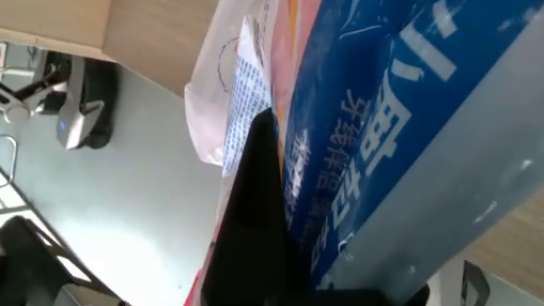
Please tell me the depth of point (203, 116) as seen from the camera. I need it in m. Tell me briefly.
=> The distance from the camera to point (203, 116) is 0.36 m.
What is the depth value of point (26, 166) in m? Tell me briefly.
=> The depth of point (26, 166) is 2.54 m.
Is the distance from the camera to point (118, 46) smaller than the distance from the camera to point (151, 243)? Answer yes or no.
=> yes
